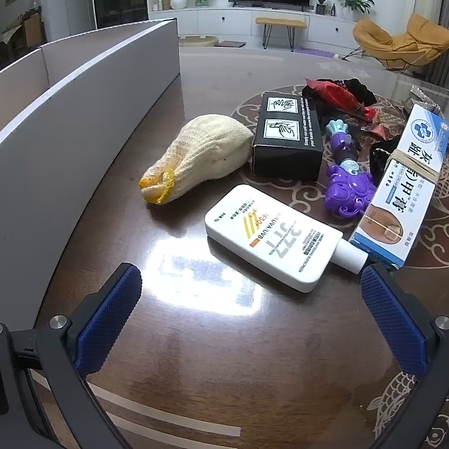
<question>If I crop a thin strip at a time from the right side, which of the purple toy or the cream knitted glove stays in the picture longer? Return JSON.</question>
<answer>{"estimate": "the cream knitted glove"}</answer>
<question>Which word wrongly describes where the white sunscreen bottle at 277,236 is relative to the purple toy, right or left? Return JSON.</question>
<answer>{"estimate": "right"}</answer>
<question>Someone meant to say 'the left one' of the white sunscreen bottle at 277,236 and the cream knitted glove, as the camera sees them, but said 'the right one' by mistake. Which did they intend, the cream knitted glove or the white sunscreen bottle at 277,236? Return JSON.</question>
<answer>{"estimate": "the cream knitted glove"}</answer>
